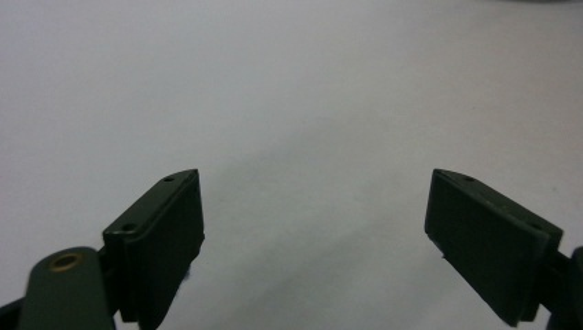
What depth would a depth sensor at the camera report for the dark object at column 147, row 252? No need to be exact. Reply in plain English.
Roughly 77 mm from the viewpoint.
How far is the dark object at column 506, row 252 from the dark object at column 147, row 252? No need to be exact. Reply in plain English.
~97 mm
